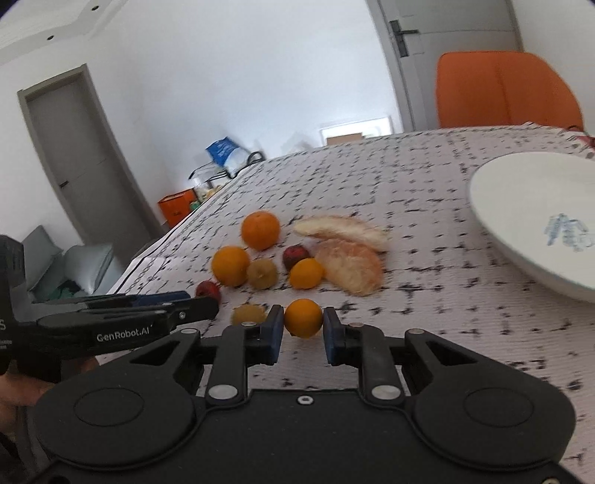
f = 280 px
Next, the distance between the worktop at <428, 209> and the spot at pixel <198, 424>. Answer in a sentence.
The estimated distance from the spot at pixel <198, 424> to the worktop at <428, 209> is 26.2 cm.

dist the small orange at <303, 317> to the spot at pixel <301, 397>? Answer in a sentence.
In the real scene, the small orange at <303, 317> and the spot at pixel <301, 397> are separated by 6.9 cm, point to point.

Which lies at a shorter distance from the camera: the worktop at <428, 209> or the spot at pixel <301, 397>? Answer in a sentence.
Between the worktop at <428, 209> and the spot at pixel <301, 397>, the one that comes first in depth is the spot at pixel <301, 397>.

